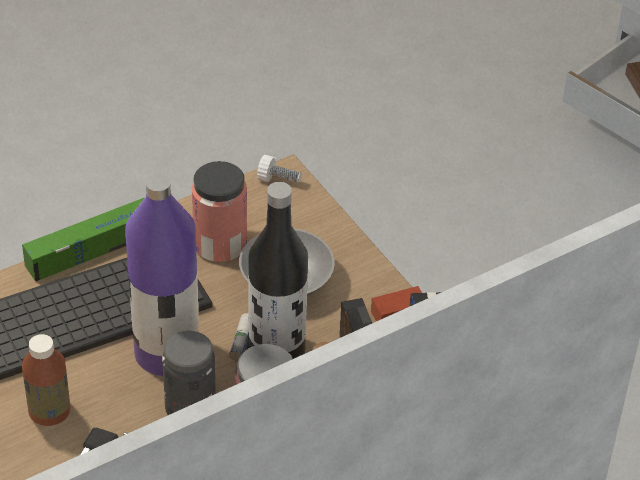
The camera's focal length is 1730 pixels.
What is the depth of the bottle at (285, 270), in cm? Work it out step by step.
Real size ≈ 7.4 cm
Edge pixels: (249, 270), (307, 270)
Size in the image = 307 - 249 = 58 px
Distance from the camera = focal length * real size / size in the image = 1730 * 7.4 / 58 = 220.7 cm
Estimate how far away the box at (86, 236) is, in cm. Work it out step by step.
Real size ≈ 5.2 cm
Edge pixels: (81, 222), (94, 257)
Size in the image = sqrt((94 - 81)^2 + (257 - 222)^2) = 37 px
Distance from the camera = focal length * real size / size in the image = 1730 * 5.2 / 37 = 243.1 cm
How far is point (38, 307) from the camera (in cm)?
236.0
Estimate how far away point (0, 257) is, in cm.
348.4
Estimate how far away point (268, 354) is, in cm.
220.5
